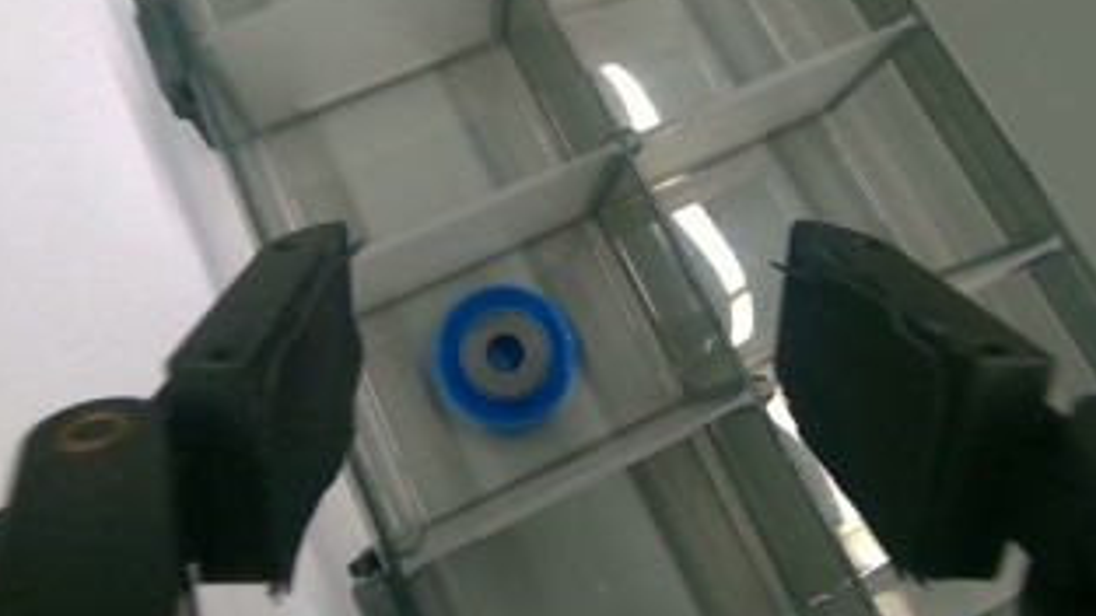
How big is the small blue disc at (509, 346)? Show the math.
Physical size ≈ 2.9 cm
Edge pixels: (473, 419), (536, 294)
Size in the image = √((536 − 473)² + (419 − 294)²) = 140 px
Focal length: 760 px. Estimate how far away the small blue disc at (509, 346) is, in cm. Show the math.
Distance = focal length × physical size ÷ size in the image = 760 × 2.9 ÷ 140 = 15.7 cm
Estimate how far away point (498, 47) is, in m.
0.184
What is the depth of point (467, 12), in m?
0.167
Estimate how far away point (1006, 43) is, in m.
0.188
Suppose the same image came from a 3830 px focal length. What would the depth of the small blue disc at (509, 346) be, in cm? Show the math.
Distance = focal length × physical size ÷ size in the image = 3830 × 2.9 ÷ 140 = 79.3 cm
